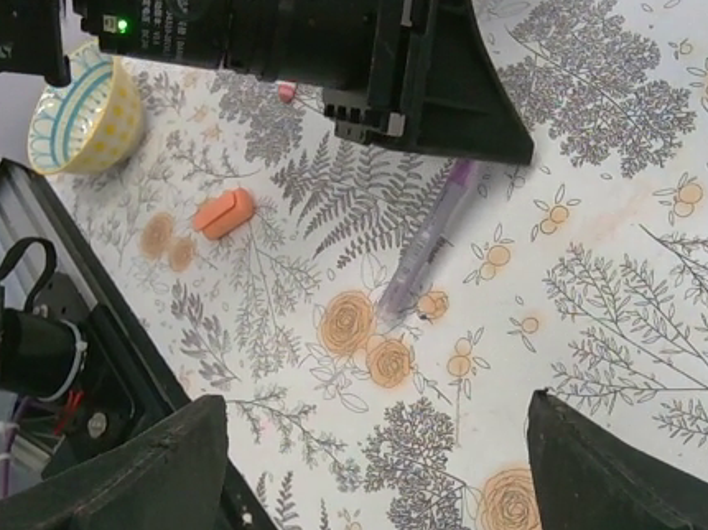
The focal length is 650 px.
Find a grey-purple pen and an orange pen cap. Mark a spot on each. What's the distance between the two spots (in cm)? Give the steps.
Grey-purple pen: at (458, 186), depth ≈ 35.6 cm
Orange pen cap: at (228, 211), depth ≈ 44.4 cm
Gap in the image plane ≈ 14.8 cm
Depth gap = 44.4 − 35.6 = 8.8 cm
Straight-line distance = √(gap in the image plane² + depth gap²) = √(14.8² + 8.8²) = 17.2 cm
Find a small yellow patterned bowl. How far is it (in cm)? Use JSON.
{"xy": [81, 106], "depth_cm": 57.8}
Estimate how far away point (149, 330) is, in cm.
48.2
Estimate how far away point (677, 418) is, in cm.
26.9
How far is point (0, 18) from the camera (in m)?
0.217
